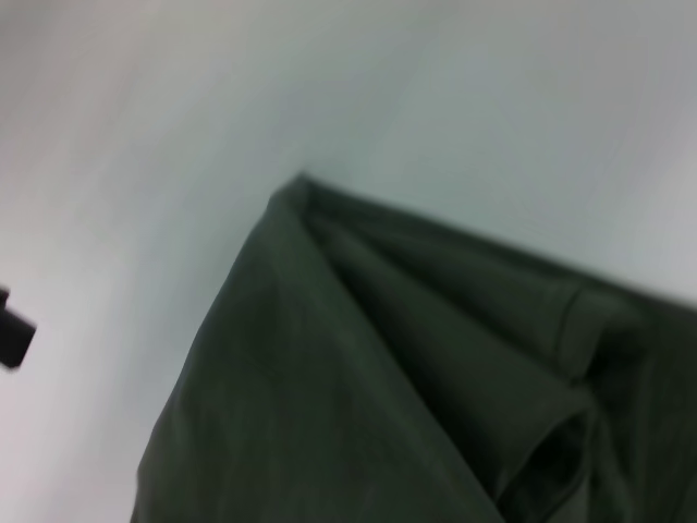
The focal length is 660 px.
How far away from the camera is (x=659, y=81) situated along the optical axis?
309 mm

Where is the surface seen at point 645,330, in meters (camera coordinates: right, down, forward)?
(0.121, 0.028, 0.278)

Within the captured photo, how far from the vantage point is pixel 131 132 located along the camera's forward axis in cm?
47.6

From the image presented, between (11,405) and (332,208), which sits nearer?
(332,208)

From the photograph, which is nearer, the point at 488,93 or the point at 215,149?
the point at 488,93

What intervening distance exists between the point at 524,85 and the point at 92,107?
0.332m

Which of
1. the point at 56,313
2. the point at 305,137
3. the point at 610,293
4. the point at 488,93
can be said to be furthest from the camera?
the point at 56,313

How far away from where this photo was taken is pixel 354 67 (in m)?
0.394

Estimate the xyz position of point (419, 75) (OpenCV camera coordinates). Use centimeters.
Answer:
(3.6, -10.5, 37.0)

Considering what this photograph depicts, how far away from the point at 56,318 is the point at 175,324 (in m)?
0.109

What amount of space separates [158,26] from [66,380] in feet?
0.870

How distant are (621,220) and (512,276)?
53 mm

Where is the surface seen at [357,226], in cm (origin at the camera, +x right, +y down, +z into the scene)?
(0.1, -2.1, 35.7)

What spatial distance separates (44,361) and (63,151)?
0.534 feet

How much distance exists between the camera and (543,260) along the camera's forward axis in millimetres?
307

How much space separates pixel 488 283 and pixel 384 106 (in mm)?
126

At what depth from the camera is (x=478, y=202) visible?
1.084 ft

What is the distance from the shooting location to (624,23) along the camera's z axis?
325 millimetres

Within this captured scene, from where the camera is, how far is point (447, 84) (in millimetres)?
360

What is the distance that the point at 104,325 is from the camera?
1.399 feet

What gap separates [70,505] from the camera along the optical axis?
388 millimetres

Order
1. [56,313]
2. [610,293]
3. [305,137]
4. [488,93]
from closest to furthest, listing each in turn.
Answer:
[610,293] → [488,93] → [305,137] → [56,313]
